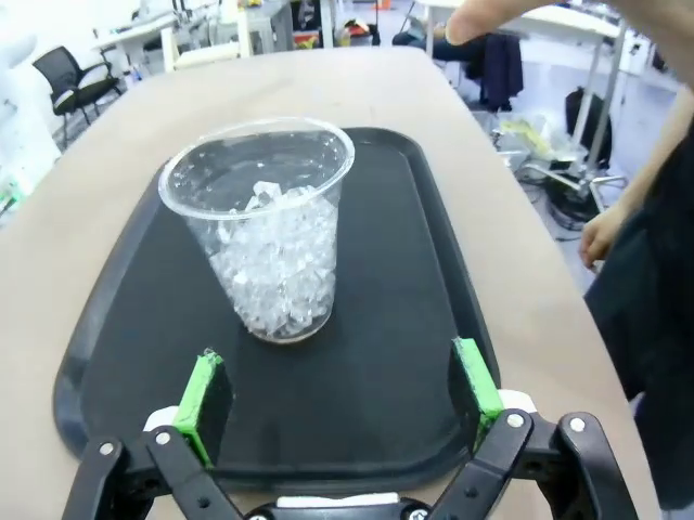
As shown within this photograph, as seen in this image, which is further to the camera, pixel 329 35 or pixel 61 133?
pixel 61 133

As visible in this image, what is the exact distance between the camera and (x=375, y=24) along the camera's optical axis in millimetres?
2733

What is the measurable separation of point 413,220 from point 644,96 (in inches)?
177.26

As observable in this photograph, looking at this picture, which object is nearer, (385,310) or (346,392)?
(346,392)

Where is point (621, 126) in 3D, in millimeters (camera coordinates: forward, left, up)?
(2401, -2086, 1094)

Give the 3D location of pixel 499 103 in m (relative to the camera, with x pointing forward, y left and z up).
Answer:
(2.400, -1.004, 1.120)

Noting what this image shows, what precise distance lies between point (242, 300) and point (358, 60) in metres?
0.578

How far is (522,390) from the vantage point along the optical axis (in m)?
0.193

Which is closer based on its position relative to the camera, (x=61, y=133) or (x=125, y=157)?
(x=125, y=157)

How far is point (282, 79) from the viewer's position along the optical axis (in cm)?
57.6

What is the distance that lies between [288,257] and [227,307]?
8.9 cm

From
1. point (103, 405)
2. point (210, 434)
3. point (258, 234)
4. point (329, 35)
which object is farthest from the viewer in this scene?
point (329, 35)

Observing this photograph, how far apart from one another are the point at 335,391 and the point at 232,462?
0.211ft

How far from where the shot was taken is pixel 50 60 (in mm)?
1891

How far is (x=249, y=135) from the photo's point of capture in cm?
20.6

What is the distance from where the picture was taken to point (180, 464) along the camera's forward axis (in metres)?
0.079

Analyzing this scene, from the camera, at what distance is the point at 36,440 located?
0.166m

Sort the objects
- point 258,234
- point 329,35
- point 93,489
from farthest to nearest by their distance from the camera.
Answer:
point 329,35
point 258,234
point 93,489

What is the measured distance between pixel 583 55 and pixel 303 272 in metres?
5.254

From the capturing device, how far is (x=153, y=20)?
144.7 centimetres

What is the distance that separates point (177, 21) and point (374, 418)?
6.346 ft

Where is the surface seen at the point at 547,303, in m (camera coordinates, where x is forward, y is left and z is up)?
(0.243, -0.131, -0.025)

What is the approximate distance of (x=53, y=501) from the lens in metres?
0.139
